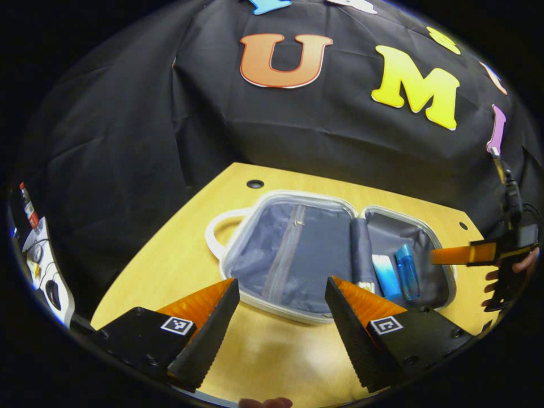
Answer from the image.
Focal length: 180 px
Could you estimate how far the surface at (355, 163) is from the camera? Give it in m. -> about 0.532 metres
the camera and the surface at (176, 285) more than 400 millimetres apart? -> no
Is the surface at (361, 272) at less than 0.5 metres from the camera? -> yes
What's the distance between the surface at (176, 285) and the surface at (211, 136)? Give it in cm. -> about 55.3 centimetres
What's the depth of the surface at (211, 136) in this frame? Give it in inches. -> about 23.0 inches
